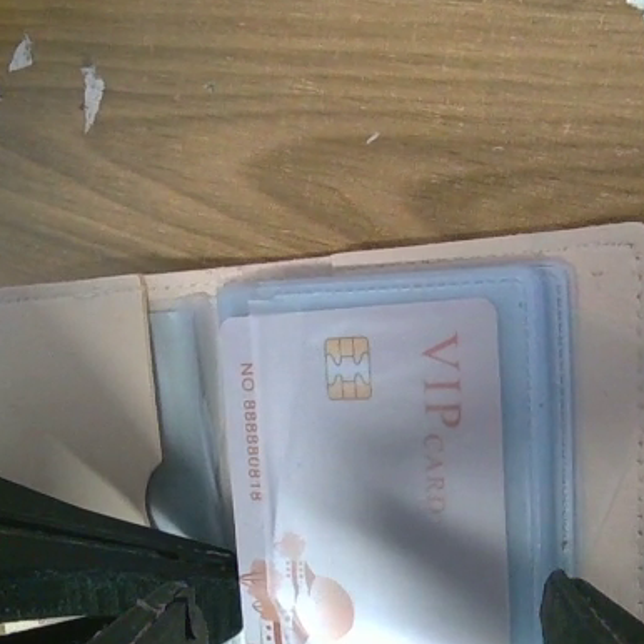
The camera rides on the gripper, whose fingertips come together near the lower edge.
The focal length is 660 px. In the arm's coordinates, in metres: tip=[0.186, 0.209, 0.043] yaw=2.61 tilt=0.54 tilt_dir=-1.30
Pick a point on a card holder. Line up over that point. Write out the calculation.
Card holder: at (74, 374)
Spot straight below the gripper: (422, 569)
Error right in the image ≈ -0.092 m
Error up in the image ≈ 0.032 m
Image right, in the arm's axes = (cos(yaw), sin(yaw)) = (cos(2.61), sin(2.61)) = (-0.862, 0.507)
Image up, in the arm's axes = (-sin(yaw), cos(yaw)) = (-0.507, -0.862)
Move = error right · image right + error up · image up = -0.092 · (-0.862, 0.507) + 0.032 · (-0.507, -0.862) = (0.063, -0.074) m
Goal = tip + move = (0.186, 0.209) + (0.063, -0.074) = (0.249, 0.135) m
Distance to move = √(0.063² + (-0.074)²) = 0.097 m
Lined up already (within 0.02 m)? 0.097 ≥ 0.02, so no
